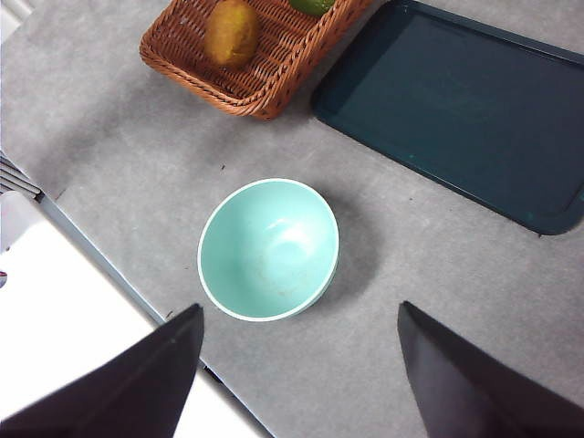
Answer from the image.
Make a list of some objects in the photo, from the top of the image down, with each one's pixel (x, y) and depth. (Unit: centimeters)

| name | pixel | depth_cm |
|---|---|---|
| yellow brown fruit | [232, 29] | 42.5 |
| brown wicker basket | [291, 43] | 46.2 |
| dark green tray | [495, 117] | 36.7 |
| mint green bowl | [269, 250] | 38.2 |

